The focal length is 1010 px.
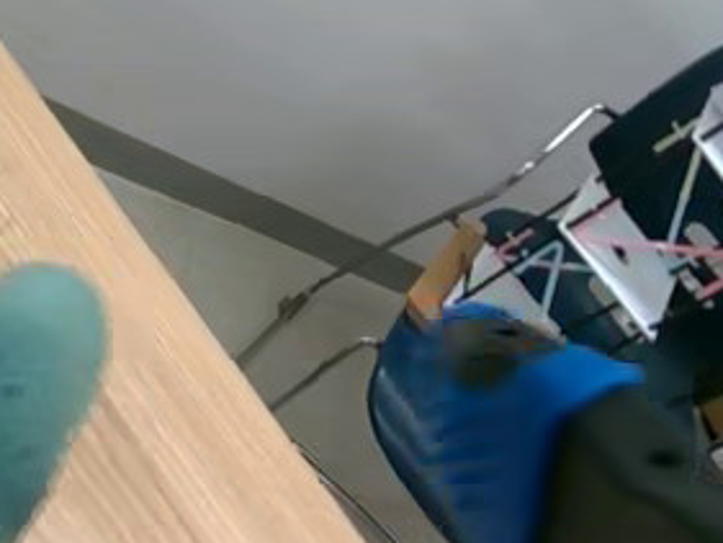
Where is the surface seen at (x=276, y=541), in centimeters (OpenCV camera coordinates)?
(-4.0, 12.8, 47.2)

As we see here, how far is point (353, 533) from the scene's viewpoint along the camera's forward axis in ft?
1.654

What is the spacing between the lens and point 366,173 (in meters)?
1.527

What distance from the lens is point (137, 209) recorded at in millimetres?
1522

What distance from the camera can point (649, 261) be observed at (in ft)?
3.615

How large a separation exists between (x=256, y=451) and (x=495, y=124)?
1013 millimetres

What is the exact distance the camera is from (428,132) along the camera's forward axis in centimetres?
144.9

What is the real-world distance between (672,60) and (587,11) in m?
0.147

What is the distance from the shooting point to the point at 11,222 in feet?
1.512

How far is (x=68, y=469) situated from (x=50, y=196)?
138 millimetres

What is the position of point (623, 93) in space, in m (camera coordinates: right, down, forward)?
(0.353, -0.238, 1.379)

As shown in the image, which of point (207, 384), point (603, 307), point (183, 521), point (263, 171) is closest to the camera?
point (183, 521)

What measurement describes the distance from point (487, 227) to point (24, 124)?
2.664 feet

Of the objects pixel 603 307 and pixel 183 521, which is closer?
pixel 183 521

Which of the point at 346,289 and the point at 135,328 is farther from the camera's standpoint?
the point at 346,289

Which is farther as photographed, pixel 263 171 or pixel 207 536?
pixel 263 171

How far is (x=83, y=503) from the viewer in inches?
16.41

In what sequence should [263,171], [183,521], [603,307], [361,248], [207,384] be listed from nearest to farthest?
1. [183,521]
2. [207,384]
3. [603,307]
4. [263,171]
5. [361,248]

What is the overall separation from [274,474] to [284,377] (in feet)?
3.502

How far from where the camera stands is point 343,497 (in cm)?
150.2

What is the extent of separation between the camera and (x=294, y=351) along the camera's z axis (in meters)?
1.590

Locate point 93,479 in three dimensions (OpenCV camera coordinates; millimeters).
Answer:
(-115, 89, 425)

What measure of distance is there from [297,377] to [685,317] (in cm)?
61.7
